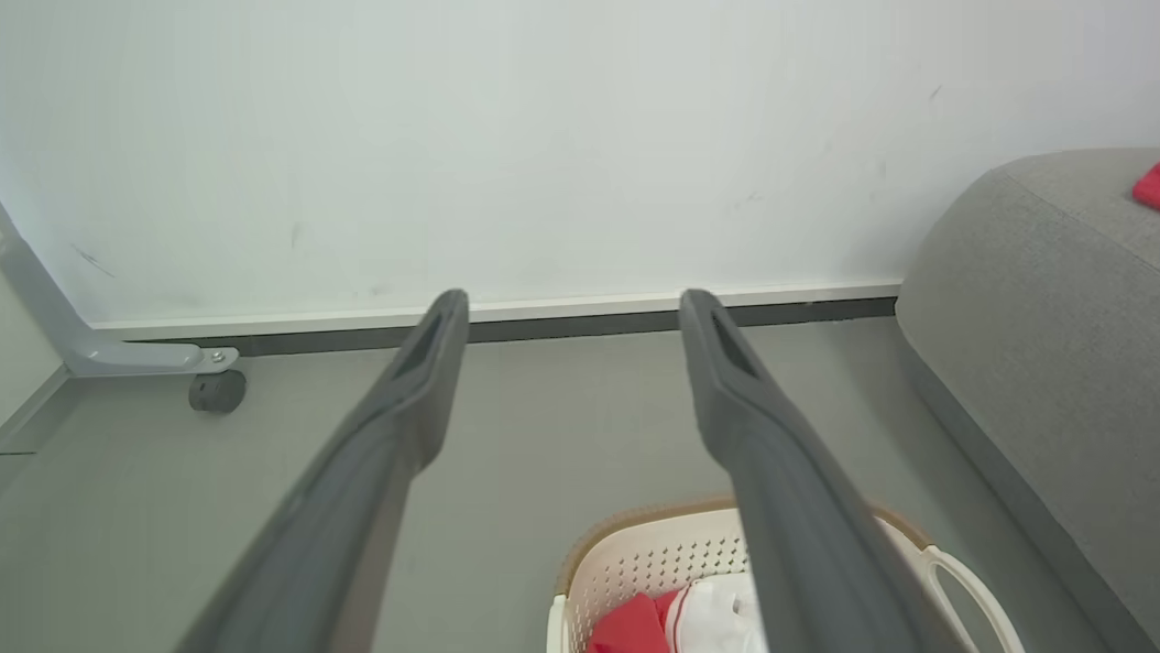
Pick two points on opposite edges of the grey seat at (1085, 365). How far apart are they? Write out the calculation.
Actual span ≈ 42.6 cm
Edge pixels: (1085, 151), (1085, 607)
Span in pixels = 607 - 151 = 456 px
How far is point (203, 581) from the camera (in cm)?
50.8
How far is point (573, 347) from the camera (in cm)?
78.4
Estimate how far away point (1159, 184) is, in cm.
43.0
